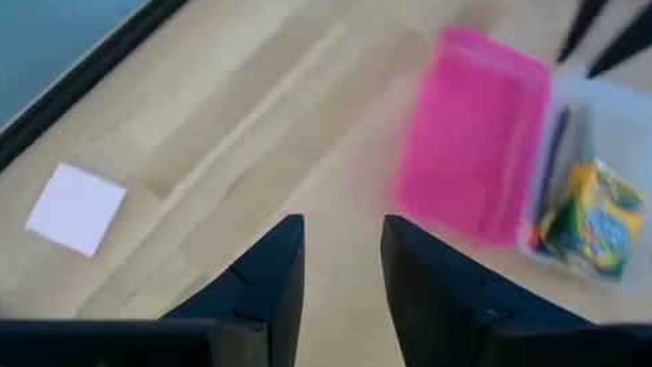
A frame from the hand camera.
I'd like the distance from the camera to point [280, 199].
0.463 m
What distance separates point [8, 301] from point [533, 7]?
0.673 m
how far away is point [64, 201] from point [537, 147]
0.500 m
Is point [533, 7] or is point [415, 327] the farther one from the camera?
point [533, 7]
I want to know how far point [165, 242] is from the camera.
0.439 m
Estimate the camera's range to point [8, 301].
0.410 m
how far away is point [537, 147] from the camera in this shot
0.480 m
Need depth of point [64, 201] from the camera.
0.429 m
